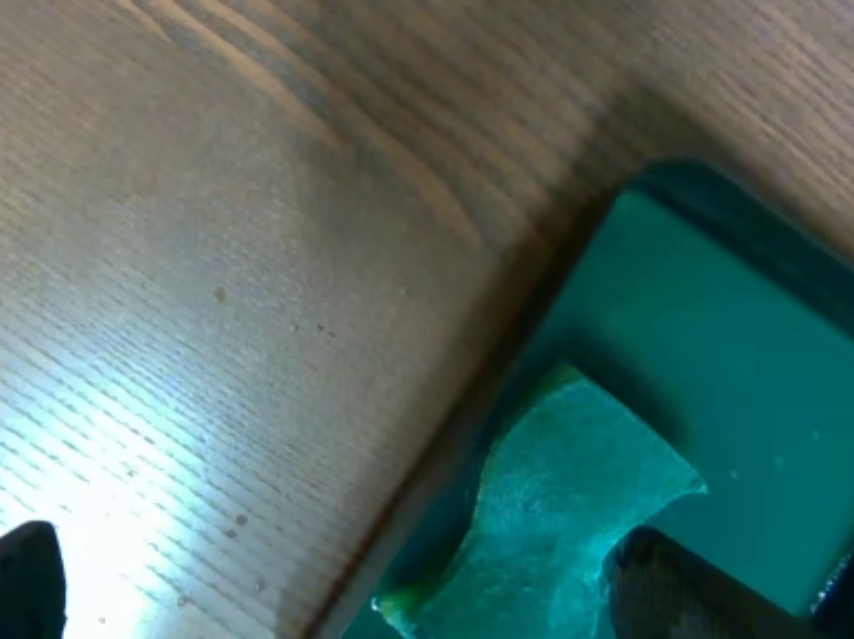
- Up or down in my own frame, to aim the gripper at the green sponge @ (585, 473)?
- down
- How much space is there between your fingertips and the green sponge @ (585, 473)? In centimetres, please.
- 18.4 centimeters
